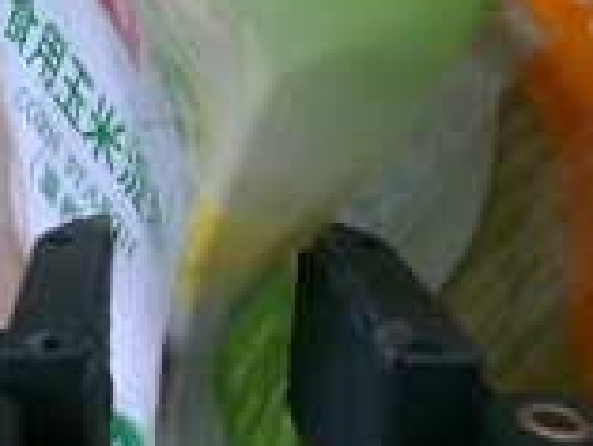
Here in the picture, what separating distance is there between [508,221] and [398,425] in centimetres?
8.9

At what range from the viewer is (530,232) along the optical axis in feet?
0.500

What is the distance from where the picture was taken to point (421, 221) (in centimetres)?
17.6

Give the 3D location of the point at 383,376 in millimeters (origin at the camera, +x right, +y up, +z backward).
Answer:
(7, -14, -77)

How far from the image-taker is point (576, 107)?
0.151 meters

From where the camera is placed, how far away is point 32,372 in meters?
0.069

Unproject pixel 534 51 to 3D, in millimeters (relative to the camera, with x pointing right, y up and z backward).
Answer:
(43, 32, -167)

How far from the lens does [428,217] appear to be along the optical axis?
17.5 cm

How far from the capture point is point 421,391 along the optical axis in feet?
0.250

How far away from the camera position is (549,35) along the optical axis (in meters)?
0.166

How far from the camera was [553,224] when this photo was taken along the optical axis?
0.147m

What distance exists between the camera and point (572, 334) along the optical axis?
0.135 metres

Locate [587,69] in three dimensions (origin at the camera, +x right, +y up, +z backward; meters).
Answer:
(0.048, 0.026, -0.152)
